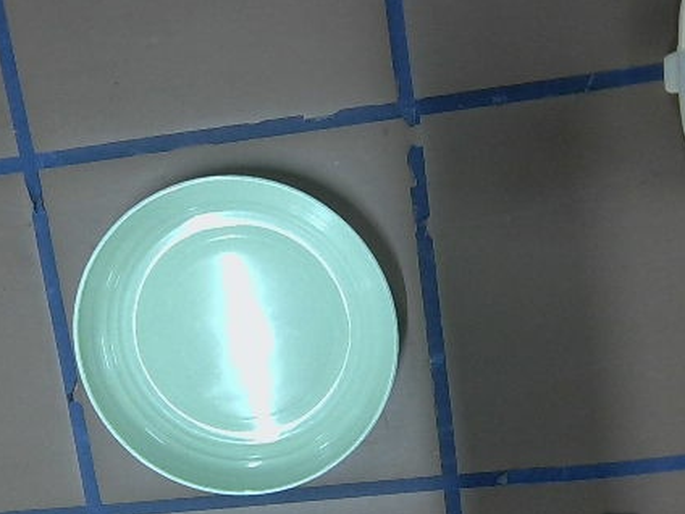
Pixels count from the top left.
### From the spot at column 441, row 57, how far is the spot at column 205, row 265 in cm? Round it.
19 cm.

### From the spot at column 658, row 488, how far is the spot at column 55, row 435 in cm? Round it.
40 cm.

### From the spot at column 110, row 180, how far is the spot at column 480, row 511 in cm? Round it.
32 cm.

### Estimate the camera's range to the spot at column 441, row 57. (in cm) Round it.
45 cm.

### the camera and the spot at column 480, row 511 less than 80 cm apart? True or false?
True.

### Looking at this photo, what's the depth of the spot at column 55, row 435 in cm? Round it.
50 cm.

### Please tell me the depth of the spot at column 205, row 265 as seen from the camera. (in cm) Round it.
47 cm.

### Estimate how far from the lens the spot at column 658, row 488 is. (in cm) Round it.
49 cm.

